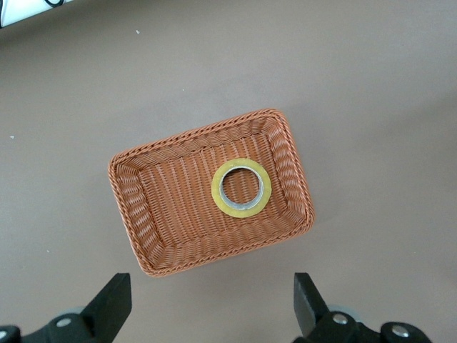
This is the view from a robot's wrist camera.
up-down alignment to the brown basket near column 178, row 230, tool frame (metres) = down: 0.087
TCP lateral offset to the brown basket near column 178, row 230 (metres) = left: 0.097
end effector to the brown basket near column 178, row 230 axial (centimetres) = 39.7
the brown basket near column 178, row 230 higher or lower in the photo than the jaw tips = higher
